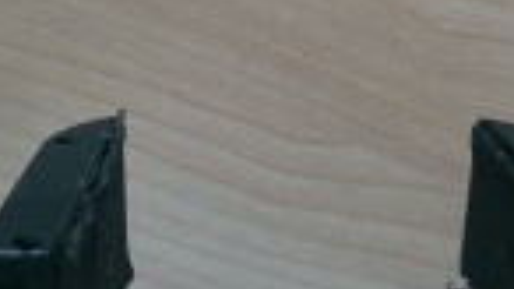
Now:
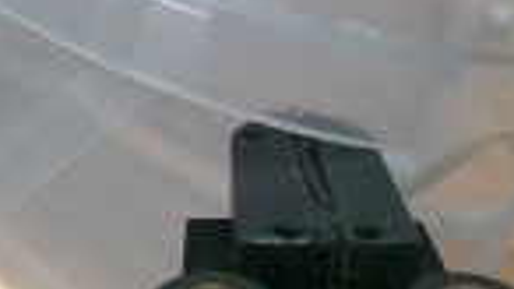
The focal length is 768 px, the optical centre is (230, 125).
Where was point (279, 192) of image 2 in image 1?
on the gripper
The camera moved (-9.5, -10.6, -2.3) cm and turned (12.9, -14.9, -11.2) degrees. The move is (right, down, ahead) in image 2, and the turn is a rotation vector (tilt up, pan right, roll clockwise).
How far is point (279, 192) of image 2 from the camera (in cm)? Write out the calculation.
Same point in image 1: it moves with the camera, so can't triangulate
Depth ≈ 9.5 cm
